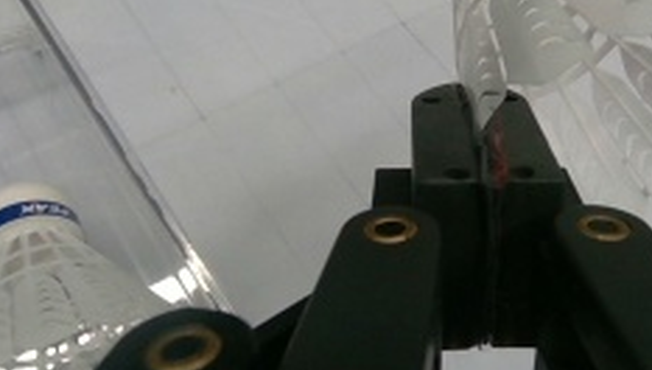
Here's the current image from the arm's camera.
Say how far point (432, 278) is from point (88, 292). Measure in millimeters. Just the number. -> 104
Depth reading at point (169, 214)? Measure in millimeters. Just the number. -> 213
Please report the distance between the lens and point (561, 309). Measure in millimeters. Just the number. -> 75
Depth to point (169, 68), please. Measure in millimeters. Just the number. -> 240
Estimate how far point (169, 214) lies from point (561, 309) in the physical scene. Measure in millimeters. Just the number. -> 160
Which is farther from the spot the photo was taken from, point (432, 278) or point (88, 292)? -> point (88, 292)
